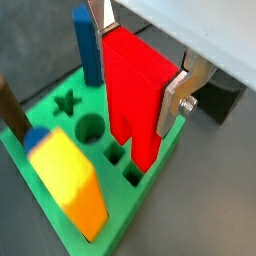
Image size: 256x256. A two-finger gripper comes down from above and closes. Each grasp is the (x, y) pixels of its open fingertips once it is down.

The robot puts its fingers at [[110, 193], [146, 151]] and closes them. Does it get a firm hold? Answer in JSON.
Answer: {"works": false, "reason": "finger_hits_object"}

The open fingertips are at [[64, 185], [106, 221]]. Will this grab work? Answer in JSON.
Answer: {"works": false, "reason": "finger_hits_object"}

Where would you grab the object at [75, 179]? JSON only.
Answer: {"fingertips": [[46, 214], [93, 158]]}

